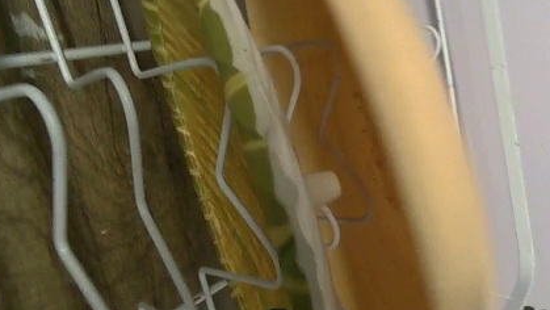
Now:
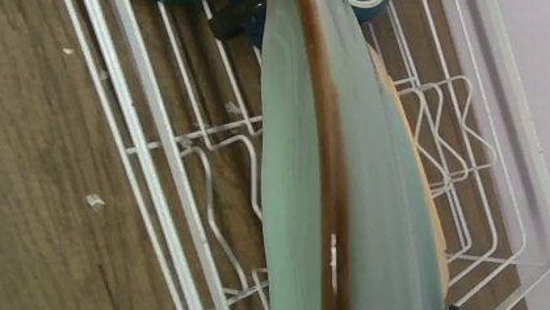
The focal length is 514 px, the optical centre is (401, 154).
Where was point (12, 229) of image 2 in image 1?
out of view
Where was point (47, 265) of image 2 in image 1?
out of view
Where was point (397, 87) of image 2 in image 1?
hidden
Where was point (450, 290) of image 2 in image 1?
out of view
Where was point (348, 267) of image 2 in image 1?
moved
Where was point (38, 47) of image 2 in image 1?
out of view
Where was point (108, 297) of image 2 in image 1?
out of view
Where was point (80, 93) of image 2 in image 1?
out of view
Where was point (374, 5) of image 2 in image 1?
out of view
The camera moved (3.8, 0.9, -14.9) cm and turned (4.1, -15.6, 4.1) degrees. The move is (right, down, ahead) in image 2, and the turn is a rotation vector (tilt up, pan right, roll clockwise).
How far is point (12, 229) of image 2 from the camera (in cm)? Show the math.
Same point in image 1: out of view, so can't triangulate
Depth ~ 26.9 cm
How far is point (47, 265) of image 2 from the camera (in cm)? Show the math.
Same point in image 1: out of view, so can't triangulate
Depth ~ 27.8 cm
